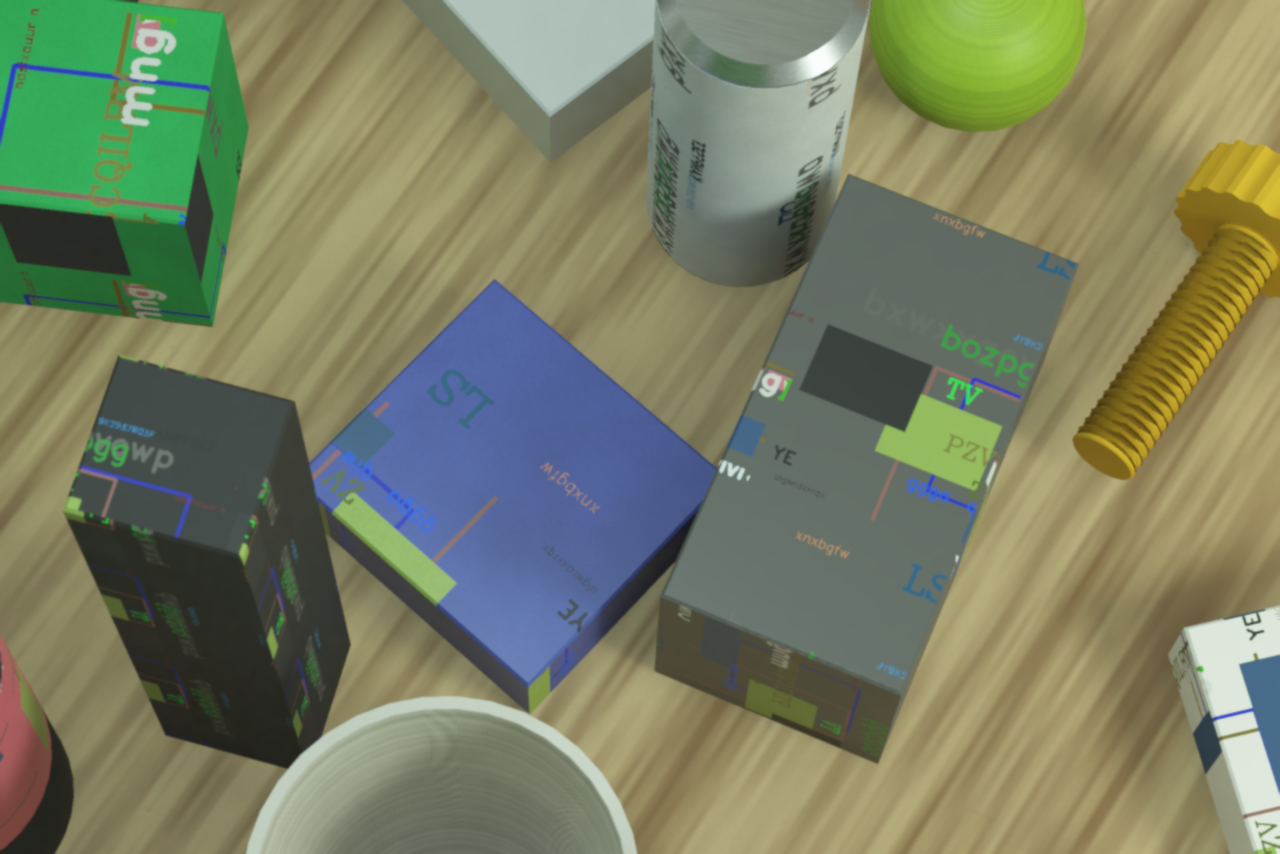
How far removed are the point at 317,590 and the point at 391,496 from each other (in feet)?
0.23

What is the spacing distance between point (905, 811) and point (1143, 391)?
5.09 inches

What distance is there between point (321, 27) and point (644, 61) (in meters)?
0.10

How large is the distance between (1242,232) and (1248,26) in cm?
8.7

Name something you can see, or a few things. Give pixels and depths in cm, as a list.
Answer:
- box (860, 467): 83.0 cm

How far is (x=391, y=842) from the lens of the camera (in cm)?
82.9

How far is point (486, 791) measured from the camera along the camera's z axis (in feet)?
2.65

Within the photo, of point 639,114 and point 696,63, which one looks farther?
point 639,114

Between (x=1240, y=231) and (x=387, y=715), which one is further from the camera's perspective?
(x=1240, y=231)

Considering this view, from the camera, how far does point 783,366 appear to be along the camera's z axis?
83.9 cm

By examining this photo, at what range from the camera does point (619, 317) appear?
91.8 cm

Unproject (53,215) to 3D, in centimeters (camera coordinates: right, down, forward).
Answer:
(-15.3, -5.5, 85.2)

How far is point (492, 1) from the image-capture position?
91.6 centimetres

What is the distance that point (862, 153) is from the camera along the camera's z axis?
0.94 m

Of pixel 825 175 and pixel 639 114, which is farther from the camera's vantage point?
pixel 639 114

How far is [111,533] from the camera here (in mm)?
705

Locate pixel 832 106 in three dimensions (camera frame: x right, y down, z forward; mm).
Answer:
(49, -81, 826)

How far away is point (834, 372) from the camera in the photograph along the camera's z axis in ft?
2.75
